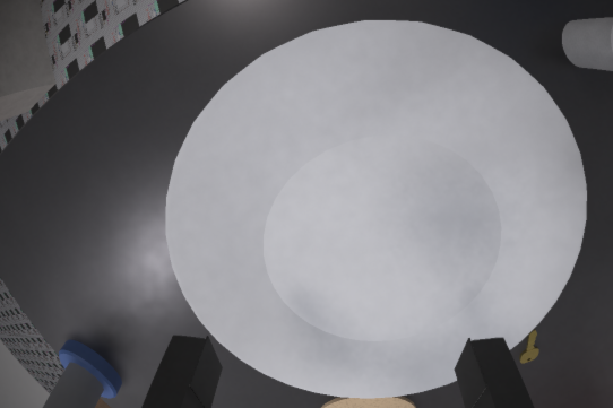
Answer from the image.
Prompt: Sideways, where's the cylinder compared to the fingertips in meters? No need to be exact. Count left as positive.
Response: -0.12

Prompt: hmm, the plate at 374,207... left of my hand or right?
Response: right

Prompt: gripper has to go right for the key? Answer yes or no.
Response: yes

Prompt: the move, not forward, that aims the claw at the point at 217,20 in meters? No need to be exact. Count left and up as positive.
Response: (0.06, 0.12)

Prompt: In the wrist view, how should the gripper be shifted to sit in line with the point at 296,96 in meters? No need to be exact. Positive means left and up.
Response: (0.02, 0.08)

